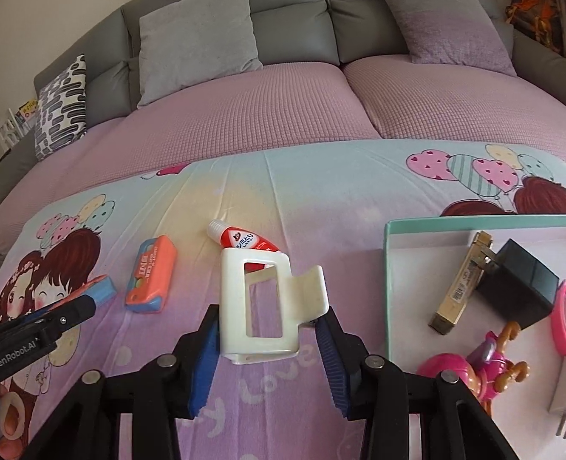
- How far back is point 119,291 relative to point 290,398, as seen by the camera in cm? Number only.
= 7.7
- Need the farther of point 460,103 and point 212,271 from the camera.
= point 460,103
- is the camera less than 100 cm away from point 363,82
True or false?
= True.
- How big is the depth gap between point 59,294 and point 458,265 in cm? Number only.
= 6.1
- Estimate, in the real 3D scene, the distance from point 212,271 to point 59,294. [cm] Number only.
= 21.6
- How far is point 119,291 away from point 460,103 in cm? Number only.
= 55.4
